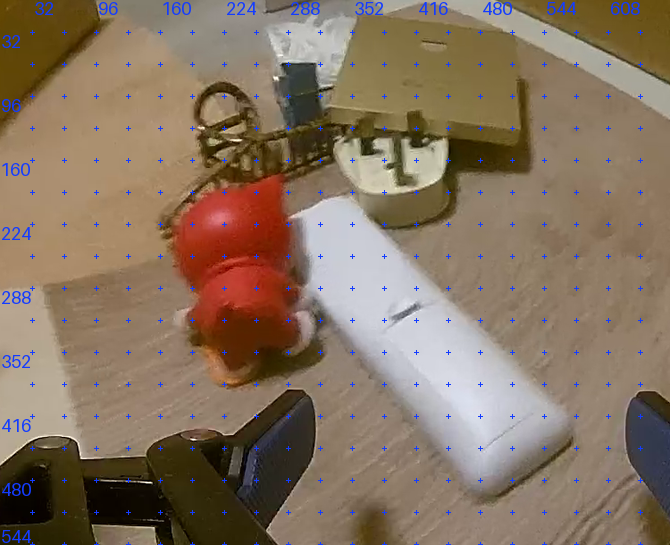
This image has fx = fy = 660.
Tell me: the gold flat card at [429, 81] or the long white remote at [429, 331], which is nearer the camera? The long white remote
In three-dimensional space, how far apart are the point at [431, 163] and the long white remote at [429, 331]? 8.9 cm
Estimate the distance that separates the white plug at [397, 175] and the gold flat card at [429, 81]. 5.8 cm
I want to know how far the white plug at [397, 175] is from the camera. 27.5 cm
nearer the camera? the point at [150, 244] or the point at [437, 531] The point at [437, 531]
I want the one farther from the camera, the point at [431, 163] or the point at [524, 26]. The point at [524, 26]
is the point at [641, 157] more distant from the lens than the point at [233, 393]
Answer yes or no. Yes
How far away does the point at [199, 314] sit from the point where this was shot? 23.1 cm
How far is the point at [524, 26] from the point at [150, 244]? 27.2 cm
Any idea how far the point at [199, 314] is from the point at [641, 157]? 21.3 cm
